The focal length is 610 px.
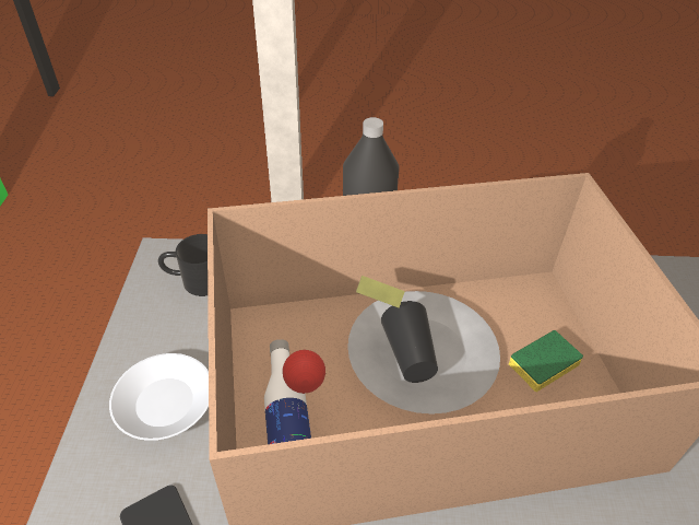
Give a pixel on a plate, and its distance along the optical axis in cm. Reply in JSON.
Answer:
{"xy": [160, 396], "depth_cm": 91.4}

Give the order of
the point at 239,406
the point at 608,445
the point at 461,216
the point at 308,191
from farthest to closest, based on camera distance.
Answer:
the point at 308,191 → the point at 461,216 → the point at 239,406 → the point at 608,445

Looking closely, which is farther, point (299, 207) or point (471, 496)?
point (299, 207)

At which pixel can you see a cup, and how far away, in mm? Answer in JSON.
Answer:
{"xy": [411, 340], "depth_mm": 909}

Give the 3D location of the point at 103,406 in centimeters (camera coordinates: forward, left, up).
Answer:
(90.5, 36.7, -21.4)

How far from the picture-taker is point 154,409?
0.898m

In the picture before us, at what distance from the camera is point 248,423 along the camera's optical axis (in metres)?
0.885

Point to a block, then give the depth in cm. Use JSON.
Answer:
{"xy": [380, 291], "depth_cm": 93.2}

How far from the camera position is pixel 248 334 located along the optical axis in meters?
1.003

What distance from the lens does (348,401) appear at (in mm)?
914

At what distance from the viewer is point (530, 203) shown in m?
0.987

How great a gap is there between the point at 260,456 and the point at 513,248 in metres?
0.614

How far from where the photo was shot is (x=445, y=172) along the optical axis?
2.834 meters

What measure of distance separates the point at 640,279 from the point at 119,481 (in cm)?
77.1

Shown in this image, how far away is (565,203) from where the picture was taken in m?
1.001

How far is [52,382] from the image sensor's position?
1982 mm

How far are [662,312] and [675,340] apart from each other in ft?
0.136

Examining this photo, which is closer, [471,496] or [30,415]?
[471,496]

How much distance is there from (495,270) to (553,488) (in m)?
0.396

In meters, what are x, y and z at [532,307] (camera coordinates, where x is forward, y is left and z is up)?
(1.054, -0.317, -0.079)
